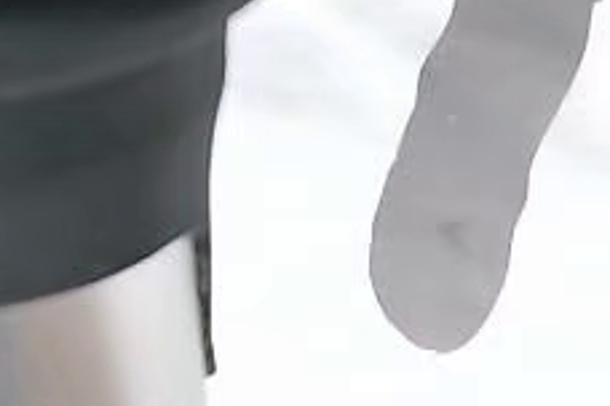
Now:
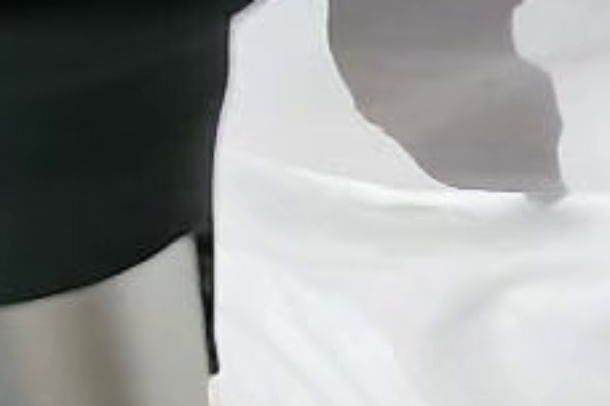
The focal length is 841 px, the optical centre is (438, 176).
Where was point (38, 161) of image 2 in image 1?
on the gripper
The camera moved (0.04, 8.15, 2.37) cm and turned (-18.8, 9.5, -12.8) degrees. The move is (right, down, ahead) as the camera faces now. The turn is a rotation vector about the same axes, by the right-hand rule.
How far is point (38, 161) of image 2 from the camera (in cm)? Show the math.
Match in image 1: it moves with the camera, so can't triangulate
Depth by eye ≈ 7.6 cm
